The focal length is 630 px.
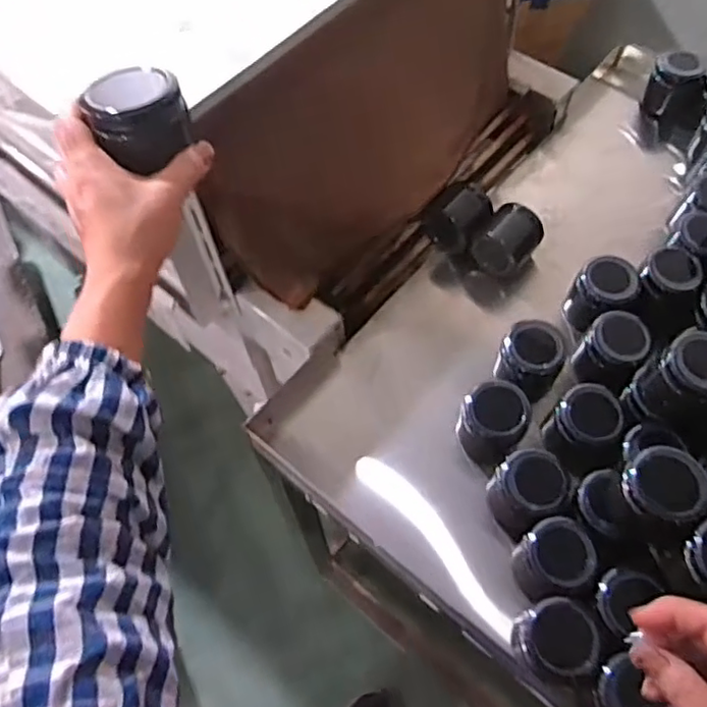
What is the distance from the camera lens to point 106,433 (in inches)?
13.46

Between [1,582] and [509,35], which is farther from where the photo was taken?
[509,35]

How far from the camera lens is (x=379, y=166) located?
789 mm

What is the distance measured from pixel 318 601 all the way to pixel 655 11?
195.6cm

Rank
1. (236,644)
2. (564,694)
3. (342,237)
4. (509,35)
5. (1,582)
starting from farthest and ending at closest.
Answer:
(236,644), (509,35), (342,237), (564,694), (1,582)

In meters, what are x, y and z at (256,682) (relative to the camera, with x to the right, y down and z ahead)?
(-0.205, 0.693, 1.327)

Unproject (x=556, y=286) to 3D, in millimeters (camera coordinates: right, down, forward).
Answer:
(261, -86, 809)

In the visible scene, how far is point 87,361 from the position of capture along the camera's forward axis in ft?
1.154

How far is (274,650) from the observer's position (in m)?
1.346

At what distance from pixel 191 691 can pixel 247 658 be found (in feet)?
0.414

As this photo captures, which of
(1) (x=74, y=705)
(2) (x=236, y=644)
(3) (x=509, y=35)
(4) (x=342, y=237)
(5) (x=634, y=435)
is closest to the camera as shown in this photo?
(1) (x=74, y=705)

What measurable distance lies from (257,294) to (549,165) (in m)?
0.455

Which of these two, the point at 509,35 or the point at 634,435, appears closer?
the point at 634,435

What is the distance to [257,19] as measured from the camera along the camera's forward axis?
643 mm

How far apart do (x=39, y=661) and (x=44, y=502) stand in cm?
7.6

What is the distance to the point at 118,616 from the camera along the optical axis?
0.290 meters

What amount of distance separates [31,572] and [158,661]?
0.237ft

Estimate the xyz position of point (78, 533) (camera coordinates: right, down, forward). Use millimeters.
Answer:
(-134, 88, 307)

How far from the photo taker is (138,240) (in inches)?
15.16

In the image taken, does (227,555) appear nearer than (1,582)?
No

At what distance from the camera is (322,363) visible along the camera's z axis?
2.384ft

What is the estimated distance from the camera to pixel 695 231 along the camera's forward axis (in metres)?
0.760

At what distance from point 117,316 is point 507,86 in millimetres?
754
